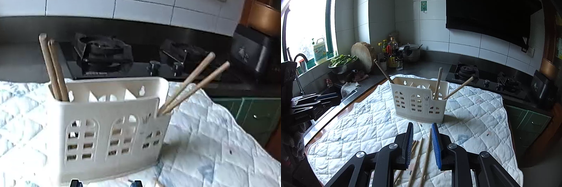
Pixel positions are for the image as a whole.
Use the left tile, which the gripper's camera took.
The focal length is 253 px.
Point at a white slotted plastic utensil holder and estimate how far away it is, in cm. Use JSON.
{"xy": [109, 132], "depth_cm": 35.0}
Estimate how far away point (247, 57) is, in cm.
107.9
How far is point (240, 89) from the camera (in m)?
0.956
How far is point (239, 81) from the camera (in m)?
1.021
